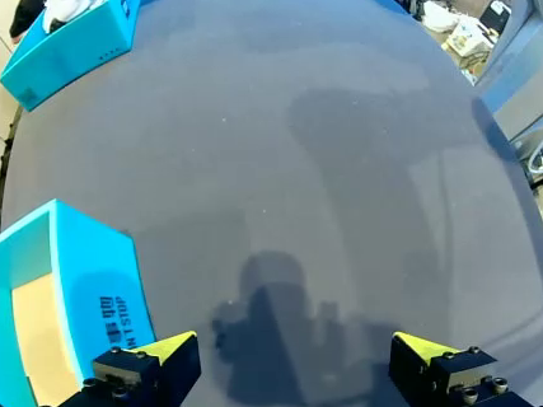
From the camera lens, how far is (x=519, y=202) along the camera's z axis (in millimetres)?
311

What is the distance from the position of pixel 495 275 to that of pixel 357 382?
0.248 metres

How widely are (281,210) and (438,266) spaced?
0.209 metres

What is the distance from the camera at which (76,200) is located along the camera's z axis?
1.076ft

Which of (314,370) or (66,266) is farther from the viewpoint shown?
(314,370)

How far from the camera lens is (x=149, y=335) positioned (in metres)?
0.254

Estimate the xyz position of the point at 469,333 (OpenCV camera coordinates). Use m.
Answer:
(0.258, 0.164, 0.249)

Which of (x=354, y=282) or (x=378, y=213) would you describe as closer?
(x=354, y=282)

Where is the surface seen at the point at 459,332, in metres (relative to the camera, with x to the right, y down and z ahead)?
(0.239, 0.159, 0.252)

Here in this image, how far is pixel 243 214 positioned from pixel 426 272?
0.768 ft

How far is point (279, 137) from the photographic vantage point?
0.348 metres

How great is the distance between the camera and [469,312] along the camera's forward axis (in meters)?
0.260

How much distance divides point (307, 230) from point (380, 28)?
0.472m

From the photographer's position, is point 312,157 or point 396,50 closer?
point 312,157

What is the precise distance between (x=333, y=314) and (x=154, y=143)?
0.325 metres

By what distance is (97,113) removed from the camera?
0.384 m

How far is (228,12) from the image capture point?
0.473 meters

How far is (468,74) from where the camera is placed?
926 mm

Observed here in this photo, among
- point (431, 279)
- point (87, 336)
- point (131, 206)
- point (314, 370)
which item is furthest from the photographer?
point (131, 206)

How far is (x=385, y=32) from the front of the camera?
44.5cm

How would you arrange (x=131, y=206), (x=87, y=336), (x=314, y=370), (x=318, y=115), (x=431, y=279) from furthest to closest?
(x=318, y=115) > (x=131, y=206) > (x=431, y=279) > (x=314, y=370) > (x=87, y=336)

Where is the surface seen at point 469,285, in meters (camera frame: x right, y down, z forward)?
(0.261, 0.102, 0.272)

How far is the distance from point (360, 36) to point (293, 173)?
0.346 metres
